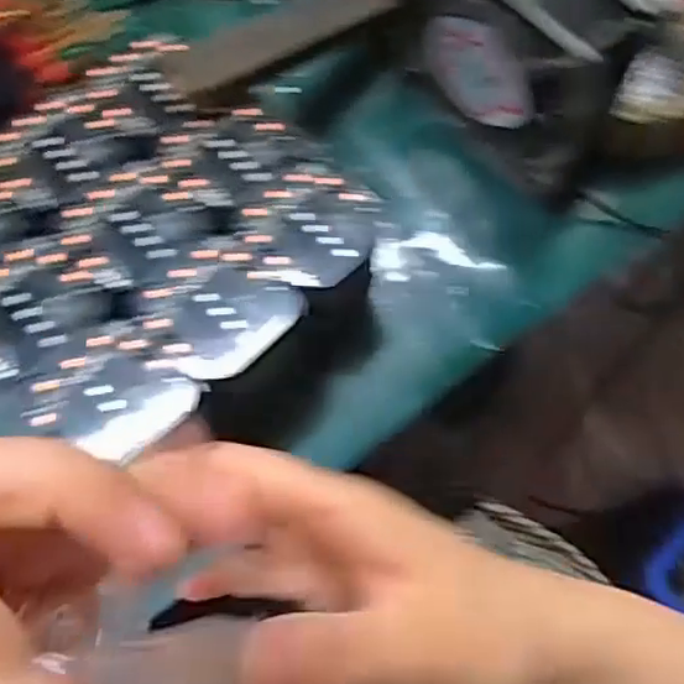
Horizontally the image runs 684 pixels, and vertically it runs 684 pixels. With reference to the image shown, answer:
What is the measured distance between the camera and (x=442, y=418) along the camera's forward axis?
104.0 cm

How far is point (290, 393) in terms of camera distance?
0.371 m

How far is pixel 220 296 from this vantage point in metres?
0.311

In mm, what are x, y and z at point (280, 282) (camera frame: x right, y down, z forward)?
(-26, -26, 314)

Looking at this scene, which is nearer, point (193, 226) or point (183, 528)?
point (183, 528)

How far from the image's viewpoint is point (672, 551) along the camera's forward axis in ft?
2.592

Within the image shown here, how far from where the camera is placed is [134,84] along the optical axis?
0.348m

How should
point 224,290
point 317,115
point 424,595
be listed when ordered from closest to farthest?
point 424,595
point 224,290
point 317,115

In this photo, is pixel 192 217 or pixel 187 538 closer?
pixel 187 538

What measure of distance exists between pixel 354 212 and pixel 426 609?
0.173 meters

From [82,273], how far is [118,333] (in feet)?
0.106

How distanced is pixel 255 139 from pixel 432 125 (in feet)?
0.433

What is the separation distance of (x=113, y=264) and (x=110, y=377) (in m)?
0.049

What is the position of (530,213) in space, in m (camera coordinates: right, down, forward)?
(0.107, -0.074, 0.415)

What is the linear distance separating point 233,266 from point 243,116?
0.254 feet

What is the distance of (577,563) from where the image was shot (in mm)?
478

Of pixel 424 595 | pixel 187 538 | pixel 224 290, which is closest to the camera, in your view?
pixel 187 538

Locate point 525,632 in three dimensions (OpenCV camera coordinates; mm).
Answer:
(52, 81, 221)

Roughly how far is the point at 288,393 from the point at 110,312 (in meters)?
0.098

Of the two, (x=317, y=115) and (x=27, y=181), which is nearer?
(x=27, y=181)

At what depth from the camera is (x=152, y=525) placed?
14.1 centimetres

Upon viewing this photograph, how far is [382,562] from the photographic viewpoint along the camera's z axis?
21.5 centimetres

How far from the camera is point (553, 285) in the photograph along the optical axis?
0.398 meters
